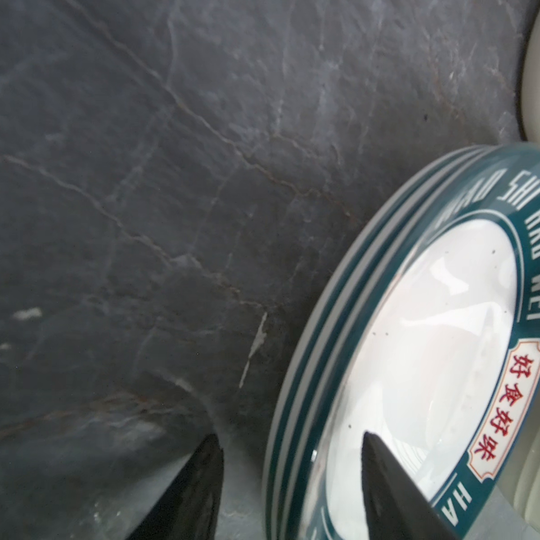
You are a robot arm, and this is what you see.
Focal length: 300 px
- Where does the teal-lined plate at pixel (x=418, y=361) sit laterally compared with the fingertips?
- Right by 6.1 cm
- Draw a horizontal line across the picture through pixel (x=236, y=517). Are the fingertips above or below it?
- Above
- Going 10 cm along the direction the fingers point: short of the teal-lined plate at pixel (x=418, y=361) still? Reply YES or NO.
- NO
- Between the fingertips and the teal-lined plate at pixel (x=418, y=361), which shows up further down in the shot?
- The fingertips
